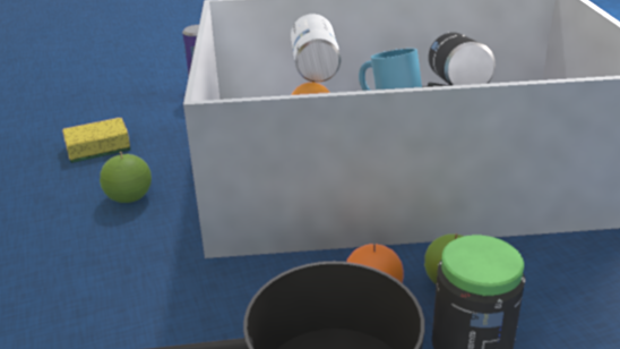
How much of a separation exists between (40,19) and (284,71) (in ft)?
2.940

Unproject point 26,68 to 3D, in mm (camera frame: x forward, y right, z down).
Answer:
(1445, -615, -230)

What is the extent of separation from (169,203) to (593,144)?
23.02 inches

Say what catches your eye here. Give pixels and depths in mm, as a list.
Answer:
- pot (307,346): 727 mm
- can (315,49): 935 mm
- sponge (96,139): 1086 mm
- jar (478,304): 636 mm

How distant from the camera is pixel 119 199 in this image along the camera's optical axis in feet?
3.147

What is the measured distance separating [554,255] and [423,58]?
456mm

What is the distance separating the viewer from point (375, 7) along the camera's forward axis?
111.4 centimetres

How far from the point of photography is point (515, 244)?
34.36 inches

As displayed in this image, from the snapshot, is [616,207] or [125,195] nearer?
[616,207]

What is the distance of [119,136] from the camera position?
1.099 meters

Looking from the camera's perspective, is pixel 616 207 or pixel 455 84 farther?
pixel 455 84

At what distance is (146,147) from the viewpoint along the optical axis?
1126 millimetres

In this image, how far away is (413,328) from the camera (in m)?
0.662

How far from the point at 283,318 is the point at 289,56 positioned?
1.843ft

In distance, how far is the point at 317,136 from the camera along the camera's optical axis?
788mm

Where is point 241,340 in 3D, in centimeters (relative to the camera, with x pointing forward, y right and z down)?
(61.2, -6.3, 15.1)

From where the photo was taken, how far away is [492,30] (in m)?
1.151
